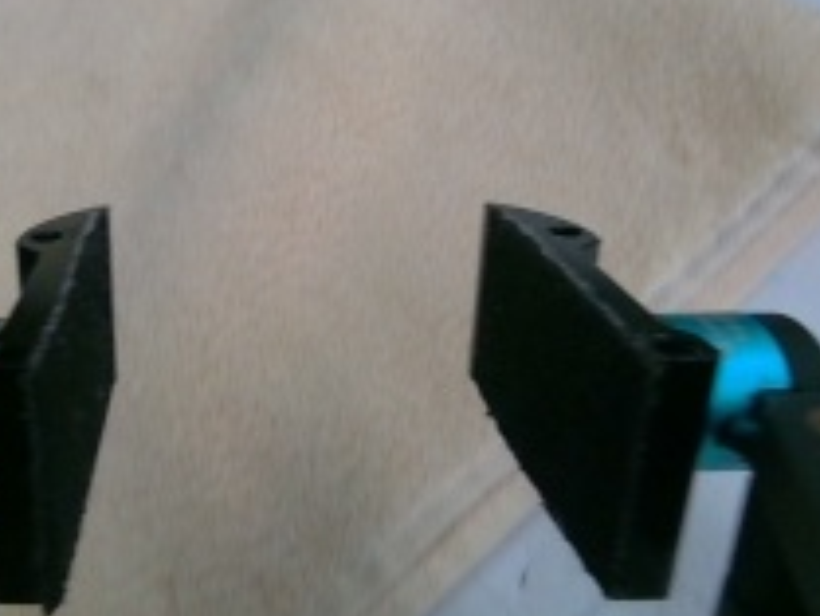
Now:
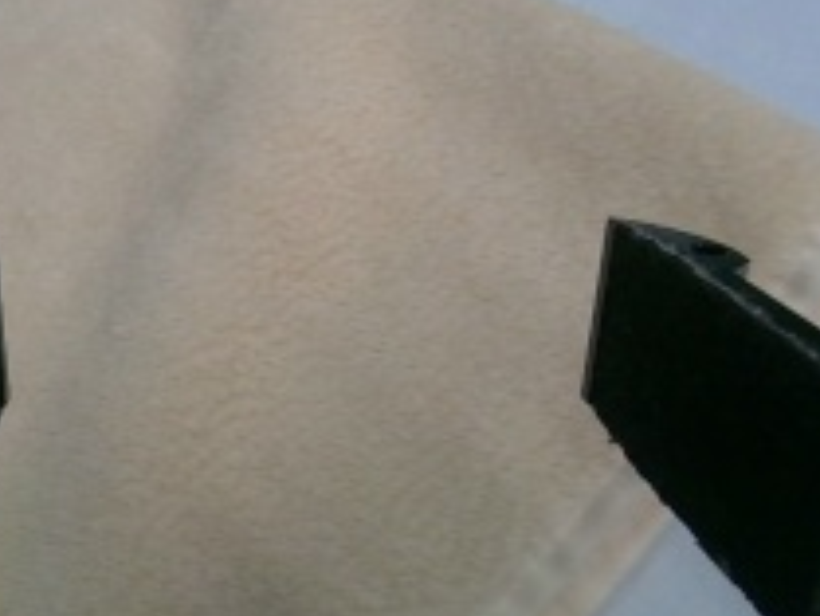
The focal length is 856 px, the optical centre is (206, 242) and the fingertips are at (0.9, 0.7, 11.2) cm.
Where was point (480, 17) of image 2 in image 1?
out of view
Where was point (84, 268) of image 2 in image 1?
[154, 120]
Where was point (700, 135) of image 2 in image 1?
[737, 20]
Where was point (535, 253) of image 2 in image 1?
[576, 122]
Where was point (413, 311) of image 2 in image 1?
[463, 169]
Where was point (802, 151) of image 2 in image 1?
out of view
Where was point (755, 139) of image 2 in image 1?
[787, 22]
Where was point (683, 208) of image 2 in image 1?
[717, 83]
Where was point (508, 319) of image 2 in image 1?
[549, 177]
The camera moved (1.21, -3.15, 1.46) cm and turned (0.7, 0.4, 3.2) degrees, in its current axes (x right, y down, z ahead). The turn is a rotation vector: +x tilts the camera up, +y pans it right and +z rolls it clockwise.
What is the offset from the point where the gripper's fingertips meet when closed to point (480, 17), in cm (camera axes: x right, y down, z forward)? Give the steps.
In image 1: out of view, so can't triangulate
Depth by eye ≈ 21.2 cm
Right of the camera = (x - centre x) * depth / focal length = (480 - 206) * 21.2 / 856 = 6.8 cm
Down from the camera = (y - centre y) * depth / focal length = (17 - 242) * 21.2 / 856 = -5.6 cm
Offset = (right, down, depth) - fingertips = (6.8, -5.6, 21.2) - (0.9, 0.7, 11.2) = (5.9, -6.3, 10.0) cm
Between the fingers? no
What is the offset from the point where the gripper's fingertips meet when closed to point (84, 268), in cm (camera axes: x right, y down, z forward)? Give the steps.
In image 1: (154, 120)
Lens distortion: small
Corrected for the turn = (154, 120) rotated by (-0.7, -0.4, -3.2) degrees = (142, 134)
Parallax in y = 134 - 268 = -134 px
Pixels from centre = 134 - 242 = -108 px
Depth = (focal length * move down - pixels from centre * move ahead) / parallax = (856 * (-3.15) - (-108) * 1.46) / (-134) = (-2696.4 - (-157.68)) / (-134) = -2538.72 / (-134) = 18.9 cm
Right of the camera = (x - centre x) * depth / focal length = (84 - 206) * 18.9 / 856 = -2.7 cm
Down from the camera = (y - centre y) * depth / focal length = (268 - 242) * 18.9 / 856 = 0.6 cm
Offset = (right, down, depth) - fingertips = (-2.7, 0.6, 18.9) - (0.9, 0.7, 11.2) = (-3.6, -0.1, 7.7) cm
Between the fingers? no
